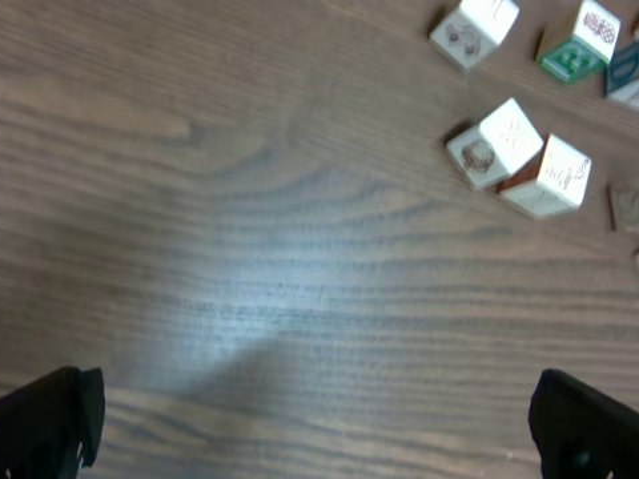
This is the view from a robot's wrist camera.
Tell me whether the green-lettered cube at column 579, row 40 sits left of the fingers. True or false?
false
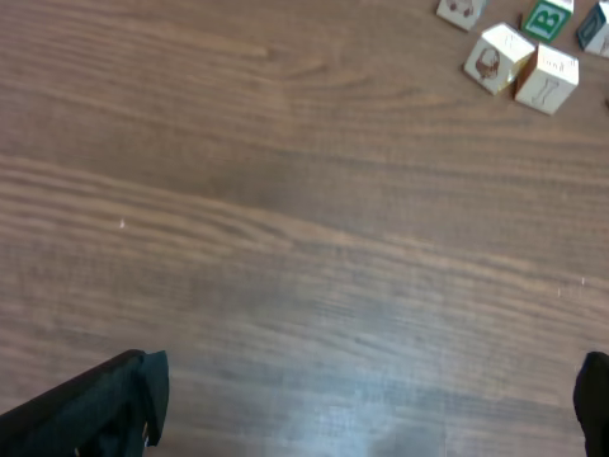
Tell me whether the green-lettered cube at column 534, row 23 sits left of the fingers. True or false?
false
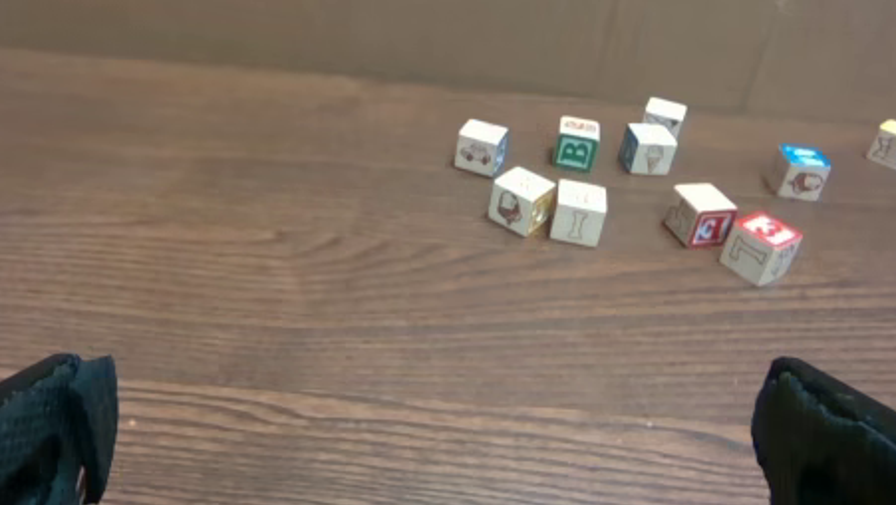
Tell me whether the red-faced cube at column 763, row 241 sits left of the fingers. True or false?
false
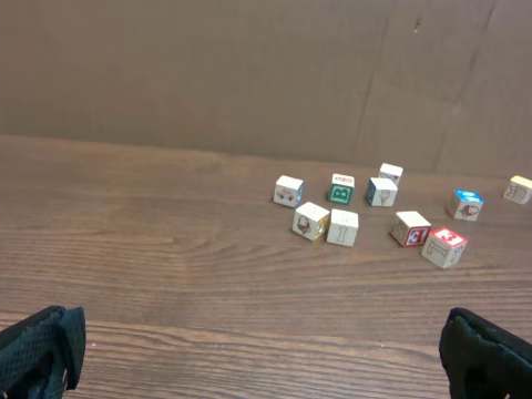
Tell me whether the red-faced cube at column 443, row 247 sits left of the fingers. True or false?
false
